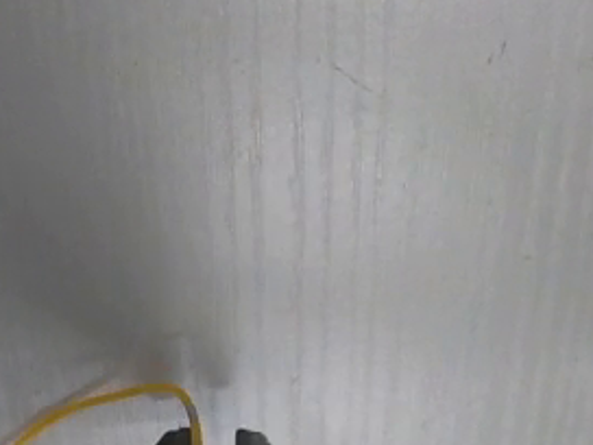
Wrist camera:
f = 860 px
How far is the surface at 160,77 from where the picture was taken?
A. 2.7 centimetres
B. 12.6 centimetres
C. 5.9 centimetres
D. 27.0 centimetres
B.
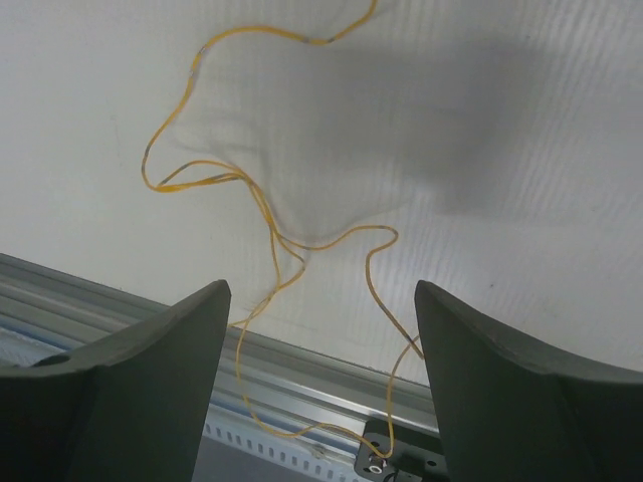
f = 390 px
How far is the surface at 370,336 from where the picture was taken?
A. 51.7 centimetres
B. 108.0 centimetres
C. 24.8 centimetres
C.
